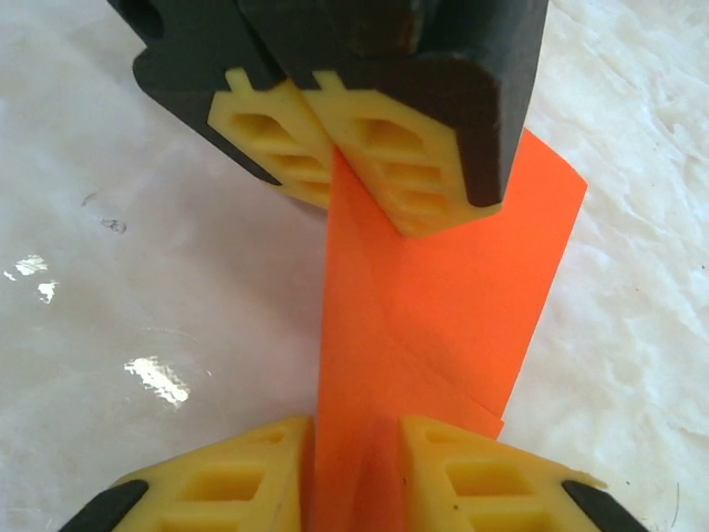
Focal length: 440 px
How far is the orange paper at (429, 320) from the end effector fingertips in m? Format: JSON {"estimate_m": 0.046}
